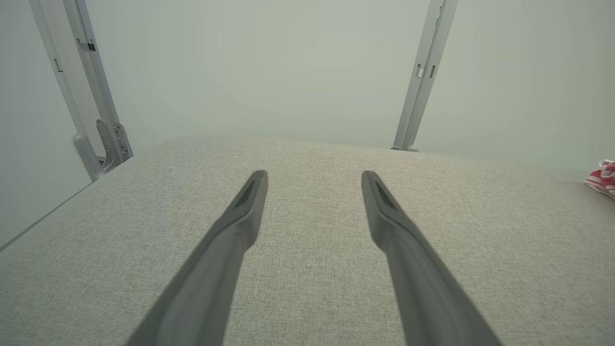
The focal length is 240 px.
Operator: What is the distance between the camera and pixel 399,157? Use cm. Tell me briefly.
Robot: Somewhere near 41.1 cm.
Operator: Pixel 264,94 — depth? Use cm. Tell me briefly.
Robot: About 69.1 cm from the camera.
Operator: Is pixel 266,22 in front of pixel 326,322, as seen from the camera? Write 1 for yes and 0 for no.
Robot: 0
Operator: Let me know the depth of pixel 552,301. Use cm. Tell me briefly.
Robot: That's 19.4 cm.
